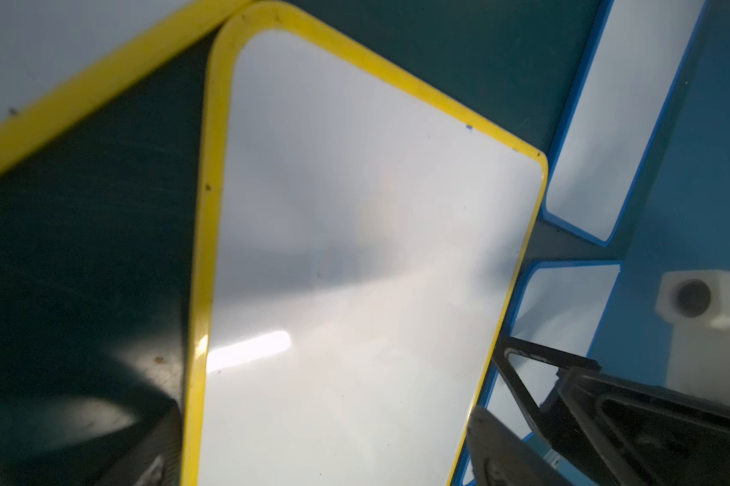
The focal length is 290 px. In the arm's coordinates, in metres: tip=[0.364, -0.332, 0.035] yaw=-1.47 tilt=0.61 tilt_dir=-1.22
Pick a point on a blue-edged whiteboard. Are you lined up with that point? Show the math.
Blue-edged whiteboard: pixel (564, 292)
Spot straight below the gripper: (291, 364)
Offset right in the picture ≈ 0.281 m
Offset up in the picture ≈ -0.050 m (measured parallel to the ground, though from here the point appears above the landing spot)
Picture right, in the arm's axes = (cos(yaw), sin(yaw)) = (cos(-1.47), sin(-1.47)) = (0.101, -0.995)
Picture up, in the arm's axes = (-sin(yaw), cos(yaw)) = (0.995, 0.101)
Move = offset right × picture right + offset up × picture up = 0.281 × (0.101, -0.995) + (-0.050) × (0.995, 0.101) = (-0.021, -0.285) m
New position = tip + move = (0.364, -0.332) + (-0.021, -0.285) = (0.343, -0.617) m
Distance to move = √((-0.021)² + (-0.285)²) = 0.286 m
Lined up (within 0.02 m)? 0.286 ≥ 0.02, so no
